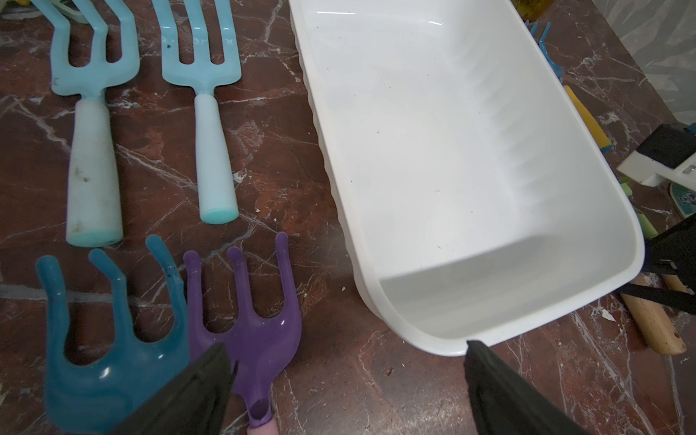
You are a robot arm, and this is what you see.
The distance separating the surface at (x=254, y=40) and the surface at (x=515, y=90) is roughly 29 centimeters.
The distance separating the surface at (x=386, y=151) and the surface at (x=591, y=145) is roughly 18 centimeters.
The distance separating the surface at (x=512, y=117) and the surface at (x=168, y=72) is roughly 35 centimeters.
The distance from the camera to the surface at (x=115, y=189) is 17 centimeters.
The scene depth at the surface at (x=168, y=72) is 21 centimeters.
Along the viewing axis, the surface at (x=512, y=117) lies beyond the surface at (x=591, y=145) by 6 centimeters.
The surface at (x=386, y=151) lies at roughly 25 centimeters from the camera.
